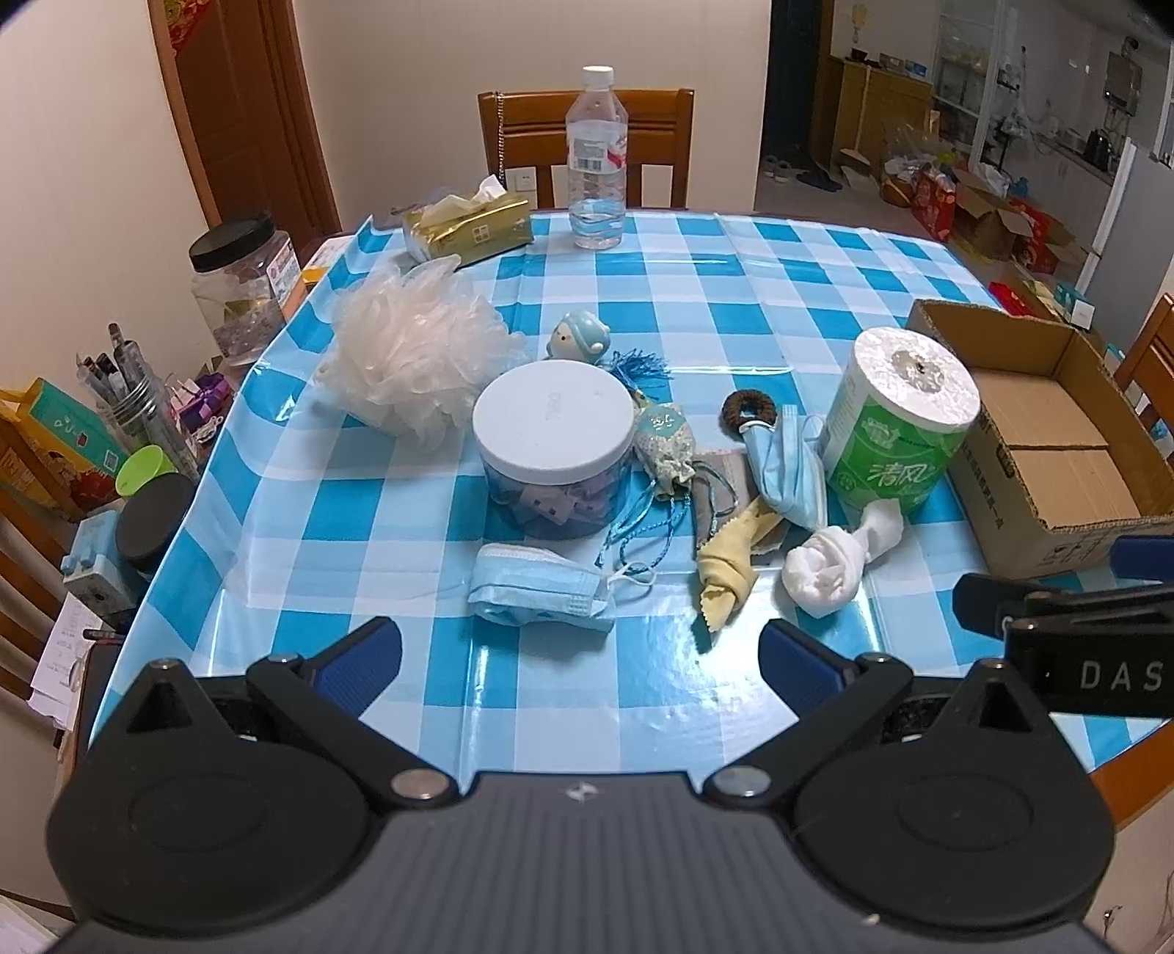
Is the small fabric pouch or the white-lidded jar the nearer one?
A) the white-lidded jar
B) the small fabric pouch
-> A)
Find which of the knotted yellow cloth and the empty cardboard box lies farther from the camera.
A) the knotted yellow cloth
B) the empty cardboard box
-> B)
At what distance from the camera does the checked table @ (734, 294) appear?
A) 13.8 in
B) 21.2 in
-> B)
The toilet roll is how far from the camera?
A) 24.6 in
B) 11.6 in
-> B)
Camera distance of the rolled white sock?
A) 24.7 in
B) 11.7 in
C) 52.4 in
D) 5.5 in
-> B)
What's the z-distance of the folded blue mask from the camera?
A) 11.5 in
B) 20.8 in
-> A)
